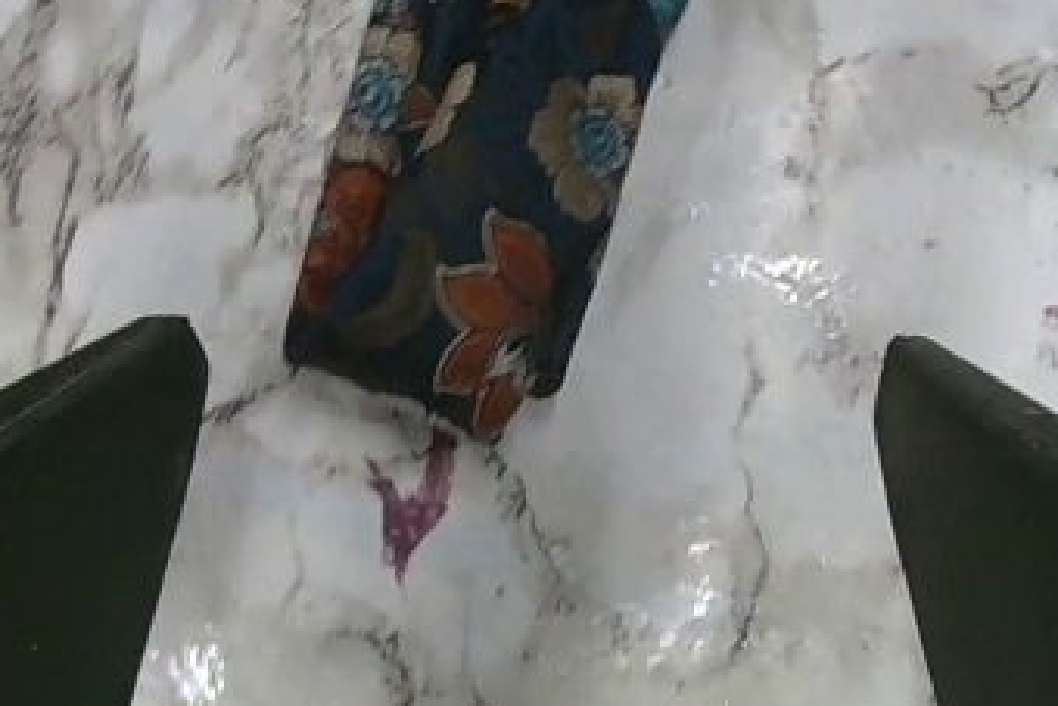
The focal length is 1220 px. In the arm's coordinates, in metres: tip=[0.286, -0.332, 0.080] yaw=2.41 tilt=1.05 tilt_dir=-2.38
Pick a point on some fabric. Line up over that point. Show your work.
Fabric: pixel (502, 79)
Going straight down, the gripper lands at: (492, 380)
Error right in the picture ≈ 0.001 m
Error up in the picture ≈ 0.047 m
Picture right, in the arm's axes = (cos(yaw), sin(yaw)) = (cos(2.41), sin(2.41)) = (-0.744, 0.668)
Picture up, in the arm's axes = (-sin(yaw), cos(yaw)) = (-0.668, -0.744)
Move = error right × picture right + error up × picture up = 0.001 × (-0.744, 0.668) + 0.047 × (-0.668, -0.744) = (-0.032, -0.034) m
New position = tip + move = (0.286, -0.332) + (-0.032, -0.034) = (0.254, -0.366) m
Distance to move = √((-0.032)² + (-0.034)²) = 0.047 m
Lined up before moving (within 0.02 m)? 0.047 ≥ 0.02, so no
